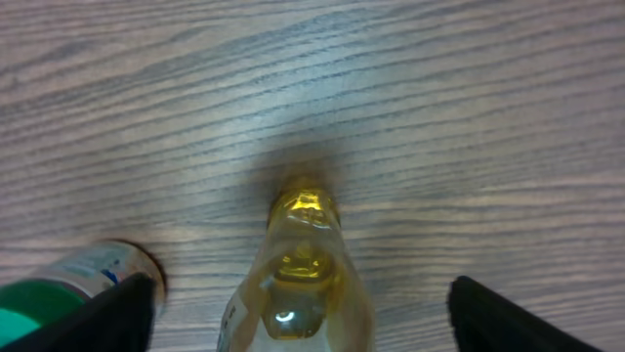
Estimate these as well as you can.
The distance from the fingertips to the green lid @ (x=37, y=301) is 122mm.
